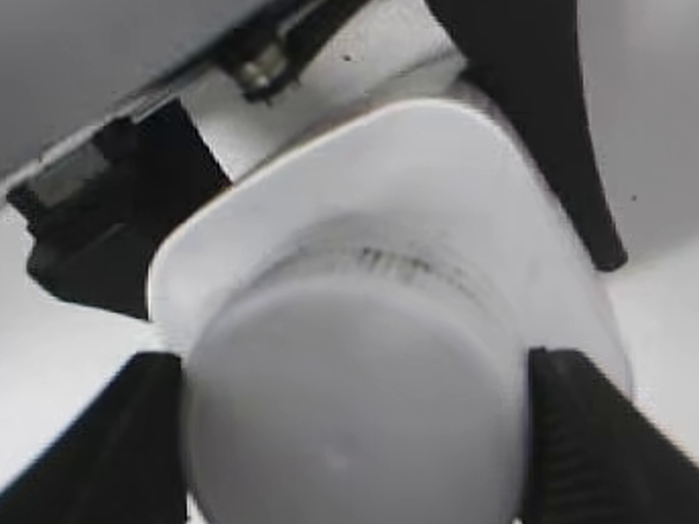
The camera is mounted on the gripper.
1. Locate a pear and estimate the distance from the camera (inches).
There isn't a pear in this view.
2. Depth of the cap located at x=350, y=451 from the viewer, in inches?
3.9 inches.
